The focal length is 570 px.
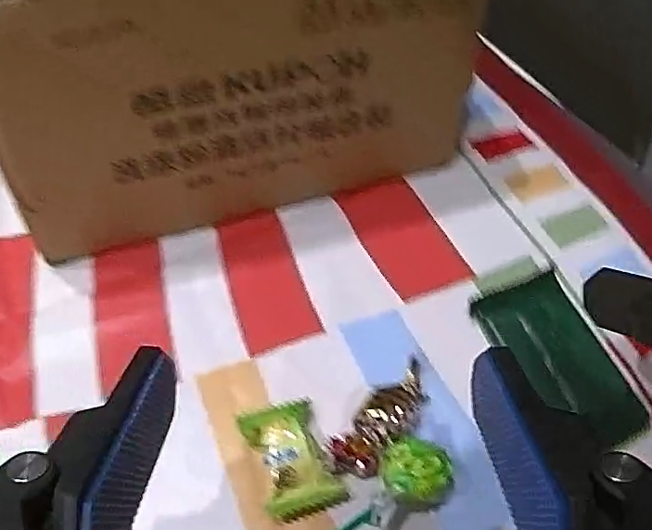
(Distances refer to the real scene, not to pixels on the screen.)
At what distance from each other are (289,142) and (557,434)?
20.3 centimetres

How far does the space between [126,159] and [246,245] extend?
0.077 meters

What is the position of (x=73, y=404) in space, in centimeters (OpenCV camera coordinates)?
(-11.0, 6.3, 22.8)

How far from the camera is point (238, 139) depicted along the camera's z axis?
0.249 metres

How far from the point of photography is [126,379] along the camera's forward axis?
103 mm

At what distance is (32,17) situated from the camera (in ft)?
0.552

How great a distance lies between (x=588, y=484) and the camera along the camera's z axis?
0.248ft

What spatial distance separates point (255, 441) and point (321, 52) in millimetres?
160

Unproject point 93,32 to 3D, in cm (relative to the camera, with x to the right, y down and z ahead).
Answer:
(-8.5, -8.3, 18.3)

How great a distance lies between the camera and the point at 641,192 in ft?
1.018

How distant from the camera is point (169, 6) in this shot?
0.610 ft

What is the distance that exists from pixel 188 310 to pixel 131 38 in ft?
0.414

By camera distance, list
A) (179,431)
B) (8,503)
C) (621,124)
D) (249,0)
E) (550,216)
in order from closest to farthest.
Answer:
(8,503) < (249,0) < (179,431) < (550,216) < (621,124)

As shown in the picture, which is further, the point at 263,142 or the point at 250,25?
the point at 263,142

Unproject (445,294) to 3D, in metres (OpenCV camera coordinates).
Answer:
(0.057, 0.015, 0.268)

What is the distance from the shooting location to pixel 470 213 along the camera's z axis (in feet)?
0.986

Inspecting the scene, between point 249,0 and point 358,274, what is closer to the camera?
point 249,0

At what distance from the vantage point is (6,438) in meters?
0.215

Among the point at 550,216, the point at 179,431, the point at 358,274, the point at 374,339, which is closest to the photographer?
the point at 179,431

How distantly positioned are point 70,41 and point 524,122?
28.1 centimetres

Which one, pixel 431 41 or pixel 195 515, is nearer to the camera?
pixel 195 515

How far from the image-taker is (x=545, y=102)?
1.198 ft

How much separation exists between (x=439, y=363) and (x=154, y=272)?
14.3 centimetres
